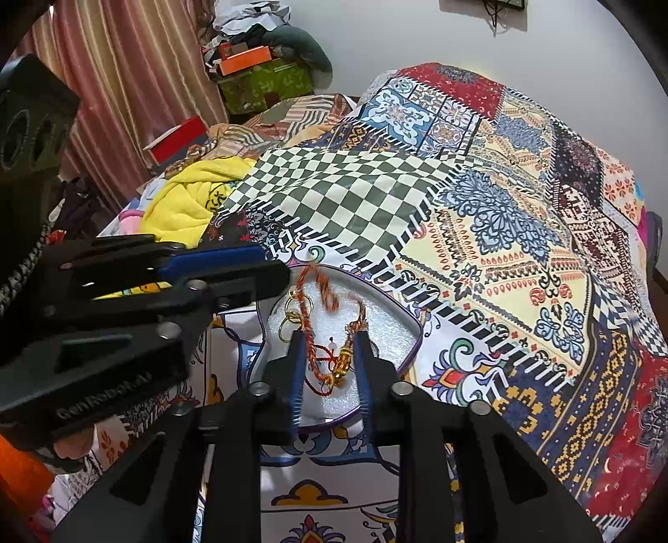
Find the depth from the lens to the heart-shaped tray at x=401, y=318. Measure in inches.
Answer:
5.4
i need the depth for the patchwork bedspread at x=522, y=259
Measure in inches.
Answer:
6.0
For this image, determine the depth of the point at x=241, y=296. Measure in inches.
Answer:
4.0
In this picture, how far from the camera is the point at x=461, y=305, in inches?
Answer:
6.1
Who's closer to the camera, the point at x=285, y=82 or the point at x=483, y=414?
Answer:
point at x=483, y=414
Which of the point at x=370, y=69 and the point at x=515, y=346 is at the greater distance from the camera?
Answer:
point at x=370, y=69
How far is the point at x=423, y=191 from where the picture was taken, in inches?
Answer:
7.6
